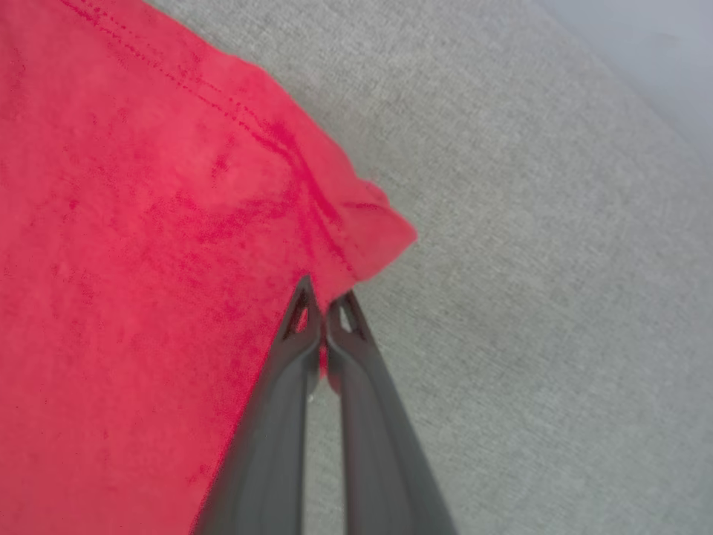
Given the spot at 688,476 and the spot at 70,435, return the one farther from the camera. The spot at 688,476
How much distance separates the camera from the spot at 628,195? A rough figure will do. About 19 centimeters
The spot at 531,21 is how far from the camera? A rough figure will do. About 17 centimeters
